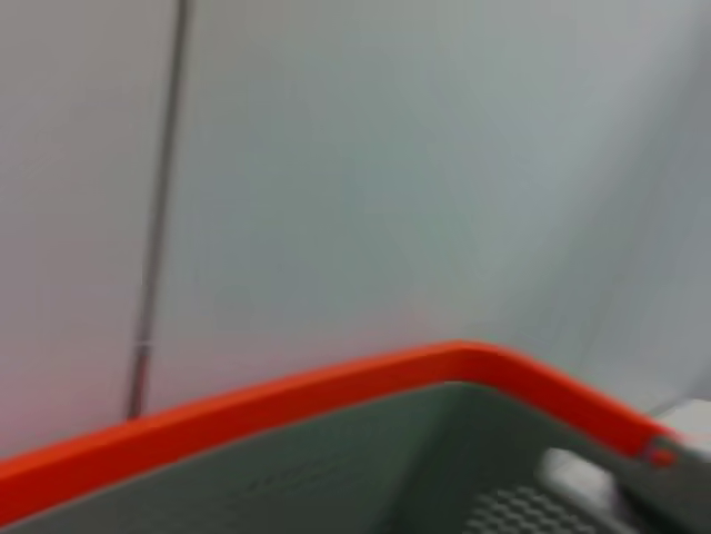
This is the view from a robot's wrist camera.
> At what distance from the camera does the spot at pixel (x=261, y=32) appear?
~0.268m.
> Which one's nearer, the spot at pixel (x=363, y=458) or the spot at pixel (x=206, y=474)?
The spot at pixel (x=206, y=474).
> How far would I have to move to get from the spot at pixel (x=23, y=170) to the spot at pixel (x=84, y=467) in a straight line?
~0.117m.
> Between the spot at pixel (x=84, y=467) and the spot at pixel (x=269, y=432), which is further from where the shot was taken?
The spot at pixel (x=269, y=432).
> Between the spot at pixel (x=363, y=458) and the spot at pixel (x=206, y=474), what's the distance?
~0.109m.
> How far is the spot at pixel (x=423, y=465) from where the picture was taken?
~0.432m.
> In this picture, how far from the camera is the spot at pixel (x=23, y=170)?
~0.232m.
